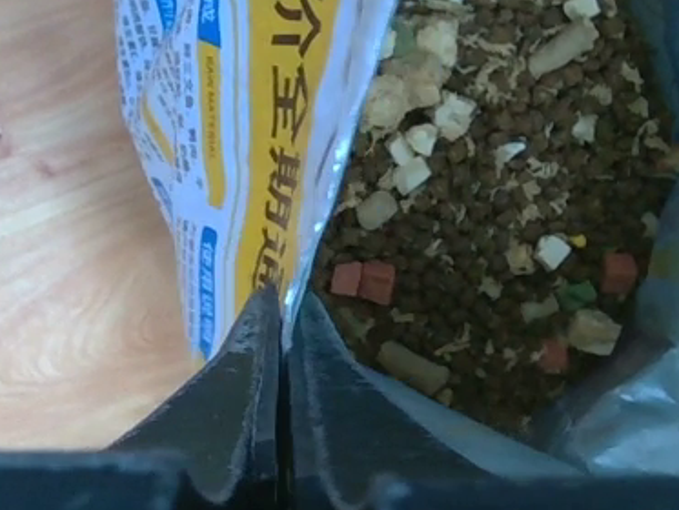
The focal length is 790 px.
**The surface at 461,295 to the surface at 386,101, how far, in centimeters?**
About 8.2cm.

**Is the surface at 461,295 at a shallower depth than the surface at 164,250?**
Yes.

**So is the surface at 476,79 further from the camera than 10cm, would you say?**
Yes.

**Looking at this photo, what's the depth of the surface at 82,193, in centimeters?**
About 36.3cm.

